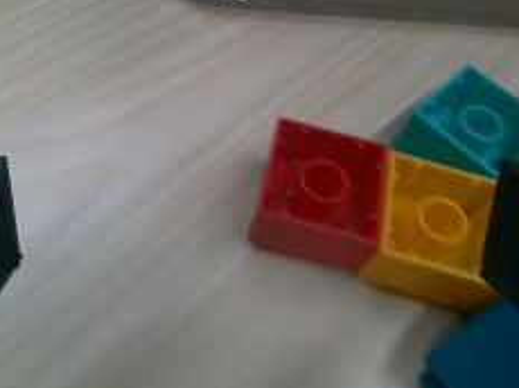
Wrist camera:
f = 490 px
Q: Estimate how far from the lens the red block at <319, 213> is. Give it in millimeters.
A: Approximately 131 mm.
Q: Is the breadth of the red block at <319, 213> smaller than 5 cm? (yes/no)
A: Yes.
